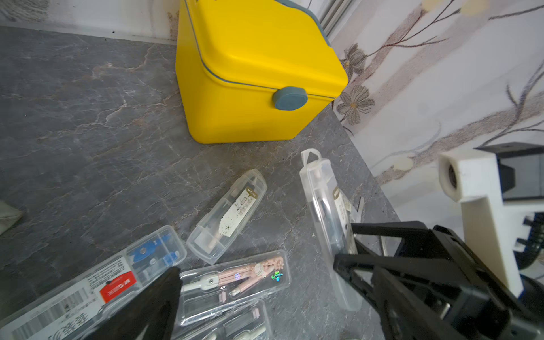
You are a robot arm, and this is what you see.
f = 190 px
Operator: How far must the end effector move forward until its tips are level with the yellow box @ (257, 60)?
[1] 6 inches [2] 3 inches [3] 1 inch
Robot: [1] 6 inches
Operator: How far away is the case @ (221, 286) from the hand's fingertips?
[1] 6 inches [2] 3 inches [3] 4 inches [4] 2 inches
Robot: [1] 6 inches
Operator: What translation, sideways and vertical only, points the jaws at the yellow box @ (257, 60)?
[1] left: 1 inch and down: 4 inches [2] left: 1 inch and up: 4 inches
Robot: [2] left: 1 inch and up: 4 inches
